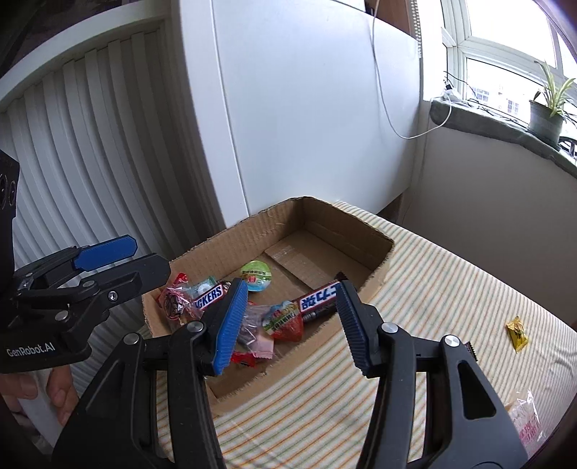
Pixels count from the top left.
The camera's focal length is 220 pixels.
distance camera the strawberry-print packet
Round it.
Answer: about 21 cm
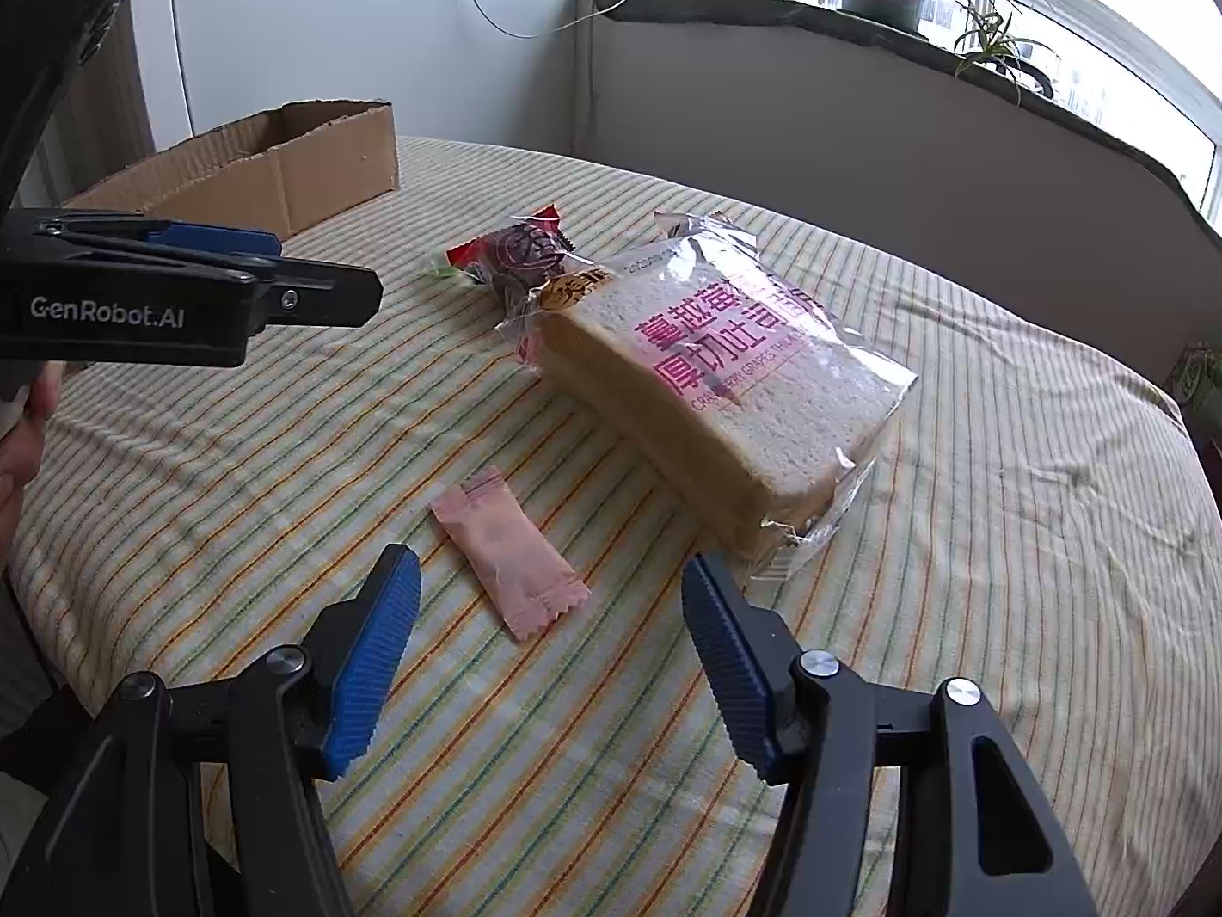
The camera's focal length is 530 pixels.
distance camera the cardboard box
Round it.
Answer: about 26 cm
